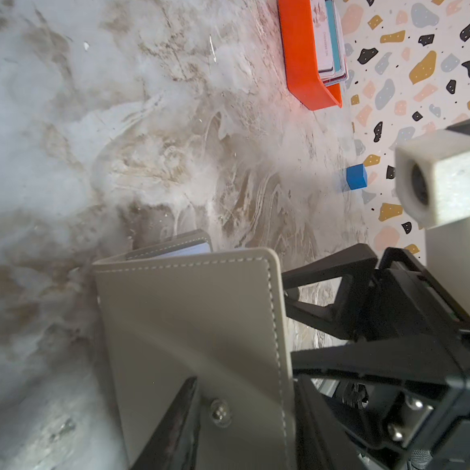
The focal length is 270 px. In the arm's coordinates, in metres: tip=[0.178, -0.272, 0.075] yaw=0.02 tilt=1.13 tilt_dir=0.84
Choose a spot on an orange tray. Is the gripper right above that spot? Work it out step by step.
Orange tray: at (318, 95)
Where the gripper would land: (244, 397)
Offset right in the picture ≈ 0.200 m
Offset up in the picture ≈ 0.271 m
Picture right, in the arm's axes = (cos(yaw), sin(yaw)) = (cos(0.02), sin(0.02)) = (1.000, 0.020)
Picture up, in the arm's axes = (-sin(yaw), cos(yaw)) = (-0.020, 1.000)
Move = offset right × picture right + offset up × picture up = 0.200 × (1.000, 0.020) + 0.271 × (-0.020, 1.000) = (0.195, 0.275) m
New position = tip + move = (0.178, -0.272) + (0.195, 0.275) = (0.373, 0.003) m
Length of the move = √(0.195² + 0.275²) = 0.337 m
Lined up (within 0.02 m)? 0.337 ≥ 0.02, so no
